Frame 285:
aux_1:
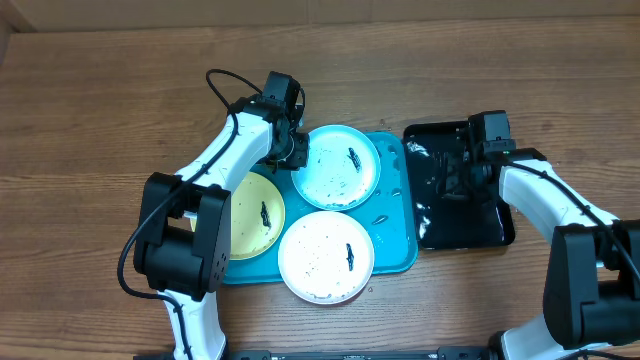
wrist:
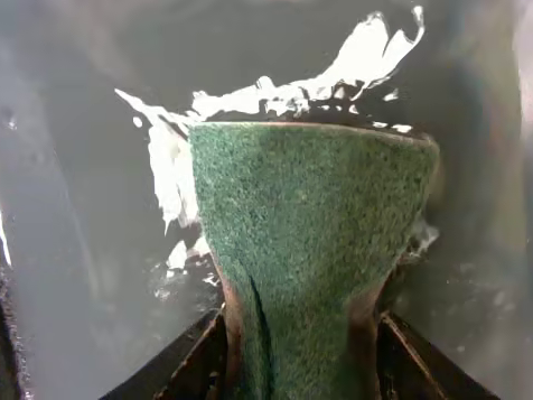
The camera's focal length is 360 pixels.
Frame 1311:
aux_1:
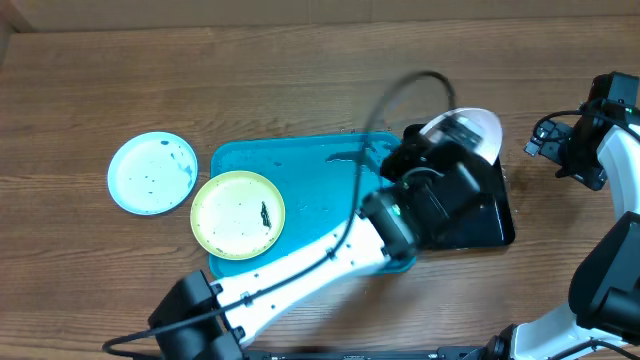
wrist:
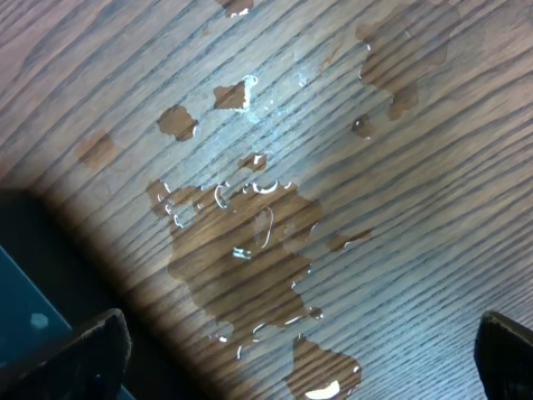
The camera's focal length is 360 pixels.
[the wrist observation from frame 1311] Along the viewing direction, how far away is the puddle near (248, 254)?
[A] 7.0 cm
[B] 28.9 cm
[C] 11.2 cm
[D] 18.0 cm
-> D
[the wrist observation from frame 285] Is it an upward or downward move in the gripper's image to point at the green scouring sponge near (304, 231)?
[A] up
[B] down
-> A
